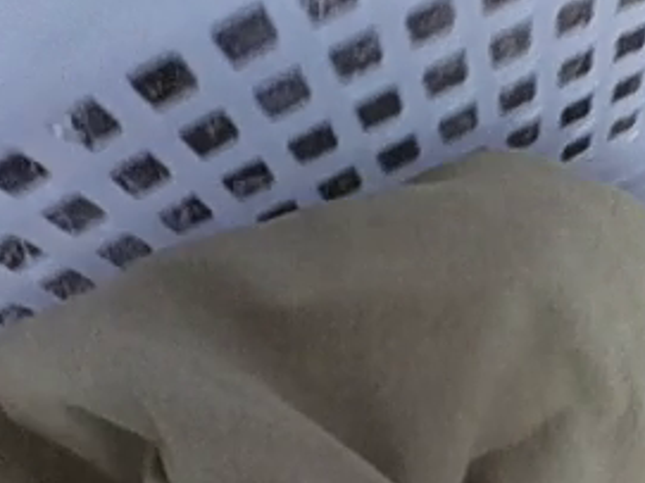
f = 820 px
How far is pixel 527,184 from where the picture was taken? 115 mm
I want to know how far pixel 434,429 is from the camera. 97 mm
What's the length of the vector from pixel 403,315 to pixel 267,132? 31 mm
Compute the depth of pixel 317,222 in camera coordinates. 112 mm
How far does the camera sit from pixel 403,315? 101 mm
the depth at pixel 298,224? 113 mm
